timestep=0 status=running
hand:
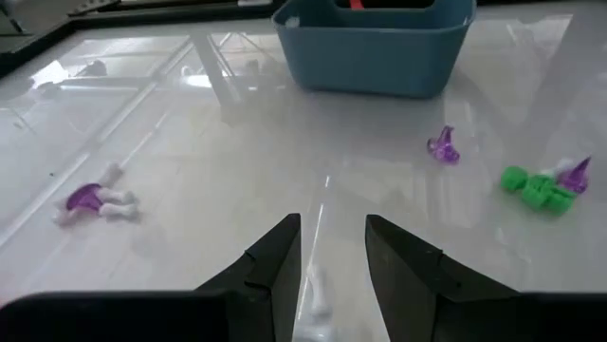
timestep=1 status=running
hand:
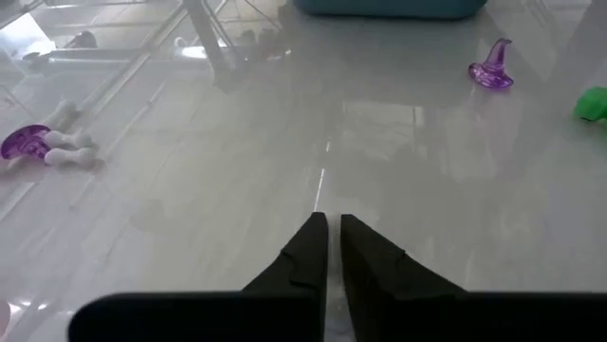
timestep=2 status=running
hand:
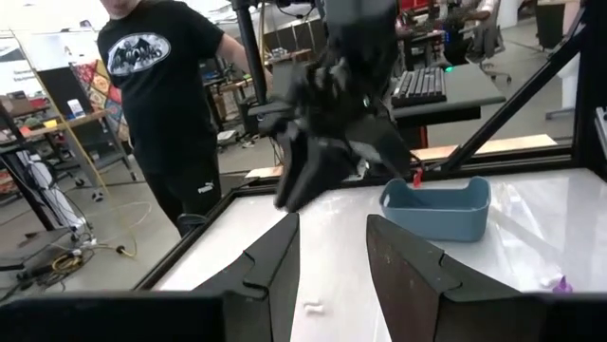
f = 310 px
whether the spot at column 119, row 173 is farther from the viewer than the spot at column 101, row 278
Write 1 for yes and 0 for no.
1
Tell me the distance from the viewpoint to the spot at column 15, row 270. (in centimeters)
249.4 cm
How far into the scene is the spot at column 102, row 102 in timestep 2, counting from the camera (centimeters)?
505.7 cm
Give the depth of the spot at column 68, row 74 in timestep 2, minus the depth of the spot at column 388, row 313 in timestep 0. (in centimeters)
349.7 cm
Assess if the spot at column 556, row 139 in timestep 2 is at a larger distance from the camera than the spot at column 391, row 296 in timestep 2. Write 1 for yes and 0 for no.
1
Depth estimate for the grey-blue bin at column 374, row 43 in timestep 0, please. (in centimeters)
22.2 cm
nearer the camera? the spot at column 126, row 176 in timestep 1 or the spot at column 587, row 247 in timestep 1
the spot at column 587, row 247 in timestep 1
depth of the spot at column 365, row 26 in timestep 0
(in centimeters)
30.4 cm
